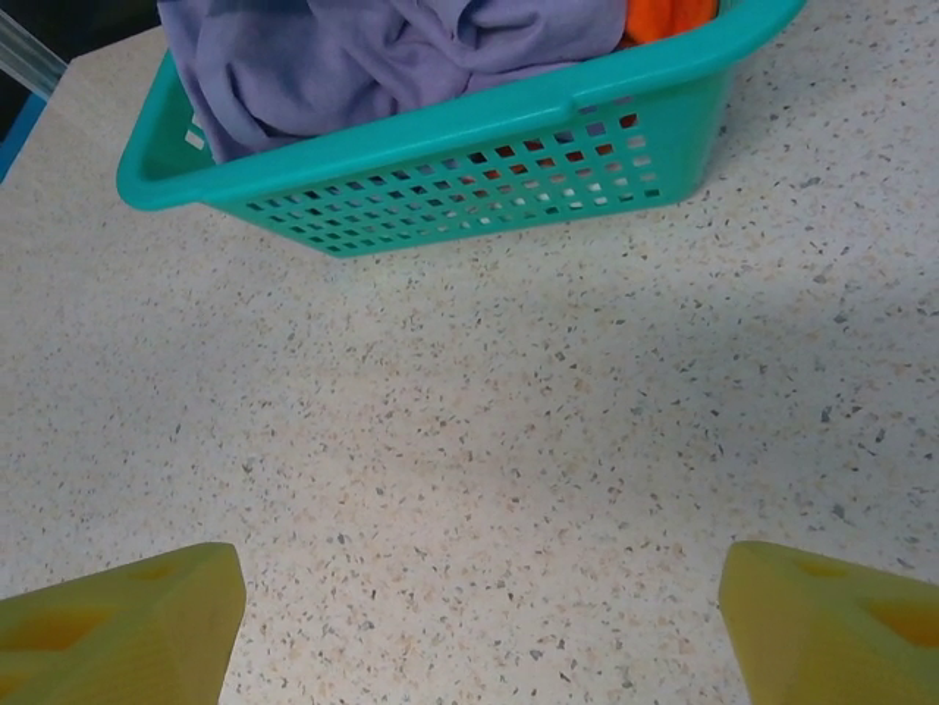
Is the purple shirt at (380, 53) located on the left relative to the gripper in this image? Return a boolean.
True
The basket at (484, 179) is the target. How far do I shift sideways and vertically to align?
0.3 centimetres right, 3.6 centimetres up.
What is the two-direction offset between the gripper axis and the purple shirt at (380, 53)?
4.2 centimetres left, 8.1 centimetres up.
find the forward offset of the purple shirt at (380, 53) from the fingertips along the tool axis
21.5 centimetres.
